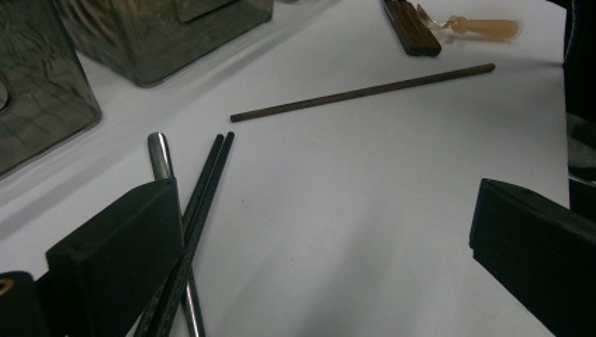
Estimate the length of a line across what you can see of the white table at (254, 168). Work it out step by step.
True size ≈ 32.6 cm
Endpoints: (23, 168), (565, 168)
Size in pixels = 565 − 23 = 542 px
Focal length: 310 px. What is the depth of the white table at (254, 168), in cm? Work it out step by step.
Depth = focal length × true size ÷ size in pixels = 310 × 32.6 ÷ 542 = 18.6 cm
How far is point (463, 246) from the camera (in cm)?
15.8
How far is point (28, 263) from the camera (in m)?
0.12
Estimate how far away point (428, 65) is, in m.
0.27
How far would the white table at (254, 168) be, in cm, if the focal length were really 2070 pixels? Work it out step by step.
Depth = focal length × true size ÷ size in pixels = 2070 × 32.6 ÷ 542 = 124.5 cm
